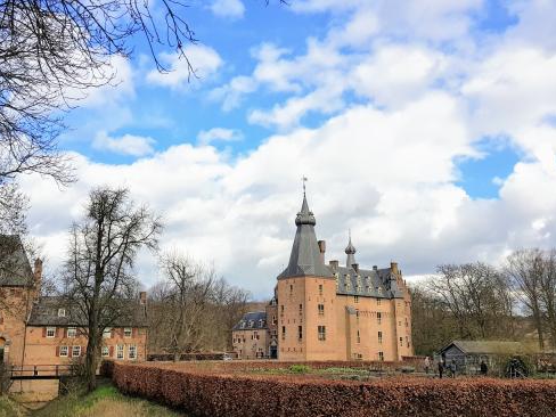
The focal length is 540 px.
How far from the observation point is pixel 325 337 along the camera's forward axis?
57.8 m

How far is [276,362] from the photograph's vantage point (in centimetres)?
4628

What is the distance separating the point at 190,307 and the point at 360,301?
2197cm

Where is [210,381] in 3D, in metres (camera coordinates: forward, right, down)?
(18.34, -2.31, 5.86)

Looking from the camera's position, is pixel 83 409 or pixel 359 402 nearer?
pixel 359 402

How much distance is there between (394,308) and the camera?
226ft

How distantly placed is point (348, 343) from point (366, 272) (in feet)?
35.4

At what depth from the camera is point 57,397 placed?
34.0 meters

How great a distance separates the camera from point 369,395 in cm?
1380

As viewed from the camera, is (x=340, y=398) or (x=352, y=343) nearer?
(x=340, y=398)

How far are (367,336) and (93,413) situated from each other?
46.6 m

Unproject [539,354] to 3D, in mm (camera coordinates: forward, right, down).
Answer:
(33313, 15711, 8815)

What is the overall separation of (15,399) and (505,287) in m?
50.2

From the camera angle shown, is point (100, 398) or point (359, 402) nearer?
point (359, 402)

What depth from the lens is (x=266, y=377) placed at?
16.5 meters

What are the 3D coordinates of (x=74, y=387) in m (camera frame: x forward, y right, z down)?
(31.76, -12.07, 10.66)

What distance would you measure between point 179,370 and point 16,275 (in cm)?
784

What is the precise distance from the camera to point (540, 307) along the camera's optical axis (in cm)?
5720

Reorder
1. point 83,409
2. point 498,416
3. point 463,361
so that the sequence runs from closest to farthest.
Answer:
1. point 498,416
2. point 83,409
3. point 463,361

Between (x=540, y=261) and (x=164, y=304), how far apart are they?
41.8 metres

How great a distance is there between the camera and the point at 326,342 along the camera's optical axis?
57718 mm

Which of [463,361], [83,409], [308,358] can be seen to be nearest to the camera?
[83,409]

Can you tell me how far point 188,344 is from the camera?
198 feet
